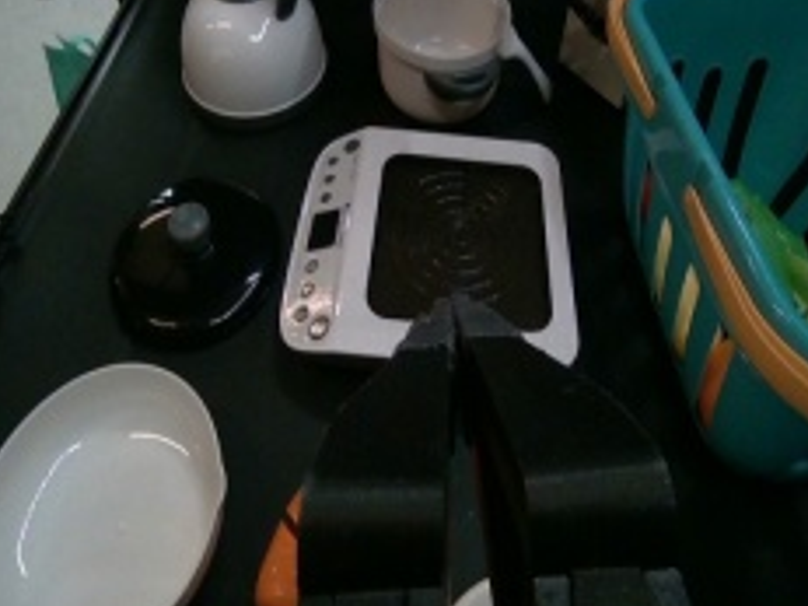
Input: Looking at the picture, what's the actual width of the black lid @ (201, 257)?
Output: 100 mm
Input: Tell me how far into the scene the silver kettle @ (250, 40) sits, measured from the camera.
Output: 421 mm
